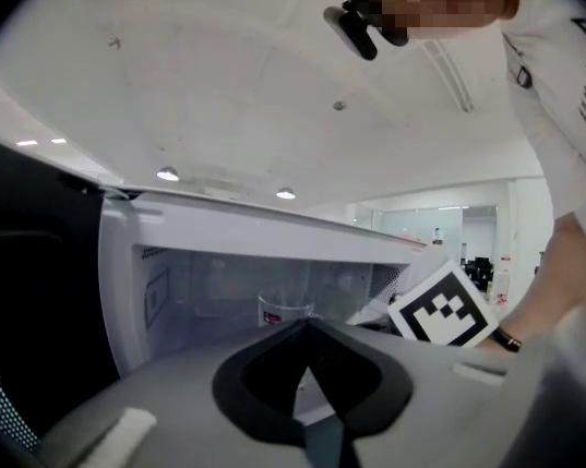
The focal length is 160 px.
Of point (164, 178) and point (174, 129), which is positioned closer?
point (174, 129)

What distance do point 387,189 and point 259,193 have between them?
5.03 m

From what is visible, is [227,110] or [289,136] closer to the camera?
[227,110]

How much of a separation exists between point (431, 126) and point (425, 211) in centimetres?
217.7

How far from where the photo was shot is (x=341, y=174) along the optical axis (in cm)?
385.6

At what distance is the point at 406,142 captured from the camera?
253.0 cm

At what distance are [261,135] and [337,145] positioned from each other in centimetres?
184.7

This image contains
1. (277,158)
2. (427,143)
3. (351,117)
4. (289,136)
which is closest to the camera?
(427,143)

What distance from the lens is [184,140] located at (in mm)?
3710

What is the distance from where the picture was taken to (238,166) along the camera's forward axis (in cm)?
496.1

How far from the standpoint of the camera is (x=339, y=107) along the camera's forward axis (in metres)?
2.12

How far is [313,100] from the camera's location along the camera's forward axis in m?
2.53

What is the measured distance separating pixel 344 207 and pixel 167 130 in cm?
509.3

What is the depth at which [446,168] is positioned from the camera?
77.45 inches

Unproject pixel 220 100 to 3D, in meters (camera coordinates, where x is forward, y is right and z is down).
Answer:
(2.623, -1.435, -2.627)

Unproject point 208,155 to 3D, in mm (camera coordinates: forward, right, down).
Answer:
(4430, -2525, -2366)

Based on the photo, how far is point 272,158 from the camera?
4.47m

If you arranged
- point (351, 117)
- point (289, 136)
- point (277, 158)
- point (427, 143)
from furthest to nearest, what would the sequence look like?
point (277, 158), point (289, 136), point (351, 117), point (427, 143)

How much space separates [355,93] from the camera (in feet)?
7.15

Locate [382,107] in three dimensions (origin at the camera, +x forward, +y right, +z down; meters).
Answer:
(2.297, 1.560, -2.285)

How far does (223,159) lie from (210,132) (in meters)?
1.17

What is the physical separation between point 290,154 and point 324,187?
1272 mm
